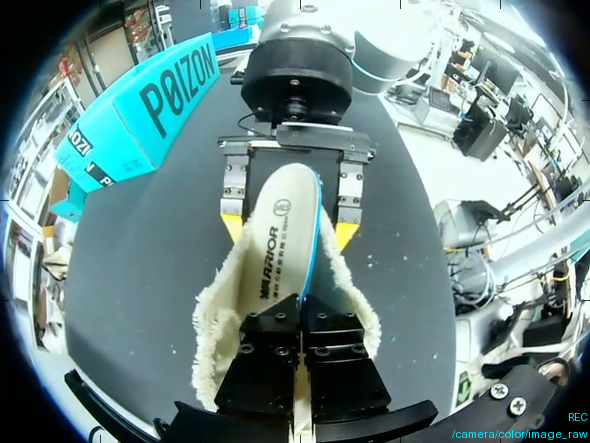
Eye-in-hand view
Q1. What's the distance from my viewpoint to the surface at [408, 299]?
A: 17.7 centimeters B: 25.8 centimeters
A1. A: 17.7 centimeters

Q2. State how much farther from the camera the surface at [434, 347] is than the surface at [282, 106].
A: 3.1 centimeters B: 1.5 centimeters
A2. A: 3.1 centimeters

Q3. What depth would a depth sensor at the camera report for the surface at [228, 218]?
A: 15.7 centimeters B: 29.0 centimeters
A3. A: 15.7 centimeters

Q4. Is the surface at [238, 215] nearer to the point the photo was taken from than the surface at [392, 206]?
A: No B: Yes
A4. B: Yes

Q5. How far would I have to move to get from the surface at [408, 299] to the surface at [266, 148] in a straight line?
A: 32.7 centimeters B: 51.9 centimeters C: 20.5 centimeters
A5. C: 20.5 centimeters

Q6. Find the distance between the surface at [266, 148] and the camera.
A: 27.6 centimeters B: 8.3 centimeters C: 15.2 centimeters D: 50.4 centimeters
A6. C: 15.2 centimeters

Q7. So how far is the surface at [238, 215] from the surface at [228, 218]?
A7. 1.0 centimeters

